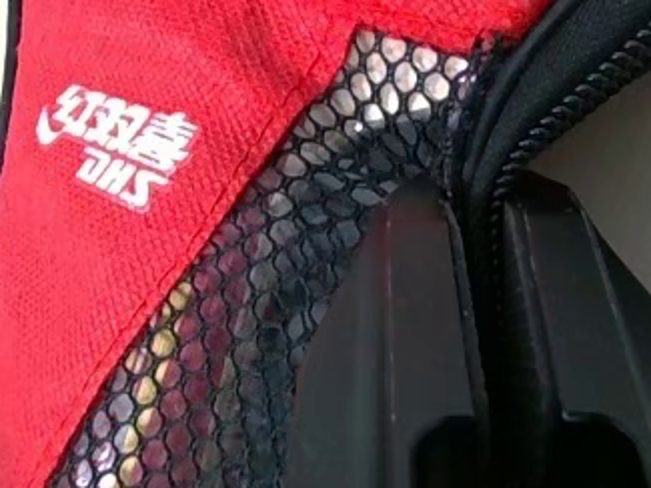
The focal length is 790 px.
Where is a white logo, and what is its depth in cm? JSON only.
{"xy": [135, 147], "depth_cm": 12.2}
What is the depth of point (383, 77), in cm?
9.5
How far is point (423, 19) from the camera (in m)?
0.092
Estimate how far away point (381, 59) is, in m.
0.096
